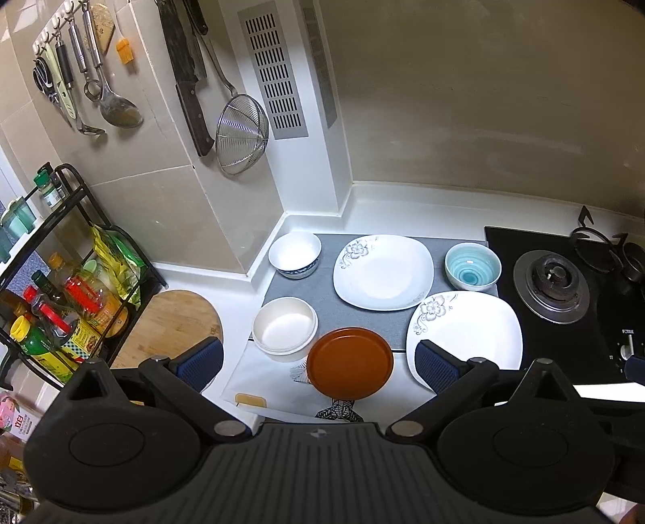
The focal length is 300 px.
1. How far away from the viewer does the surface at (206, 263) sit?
706 mm
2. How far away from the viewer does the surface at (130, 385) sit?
83 mm
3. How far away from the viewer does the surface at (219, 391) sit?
532 mm
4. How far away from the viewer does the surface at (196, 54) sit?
403 mm
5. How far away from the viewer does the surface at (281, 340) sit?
586 mm
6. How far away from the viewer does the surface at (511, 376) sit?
80 mm
